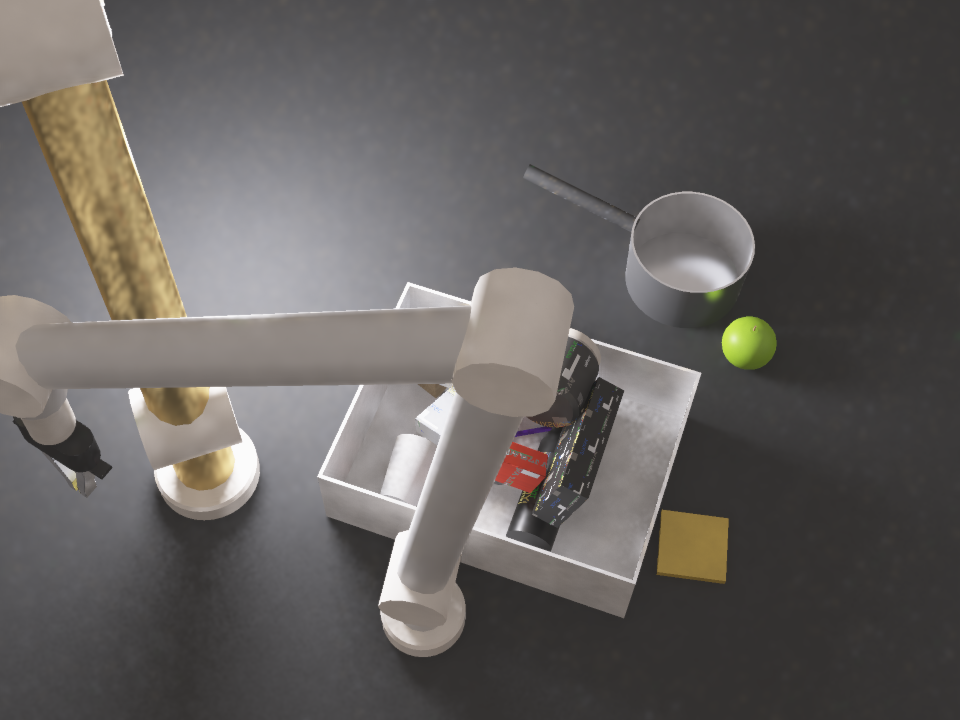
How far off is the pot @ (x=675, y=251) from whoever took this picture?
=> Around 1.87 m
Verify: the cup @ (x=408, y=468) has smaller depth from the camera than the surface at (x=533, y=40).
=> Yes
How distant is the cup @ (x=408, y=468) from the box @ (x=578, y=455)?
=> Around 0.23 m
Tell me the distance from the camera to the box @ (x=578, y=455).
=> Around 1.53 m
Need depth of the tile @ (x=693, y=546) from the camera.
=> Around 1.63 m
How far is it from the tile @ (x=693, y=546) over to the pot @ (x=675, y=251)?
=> Around 0.46 m
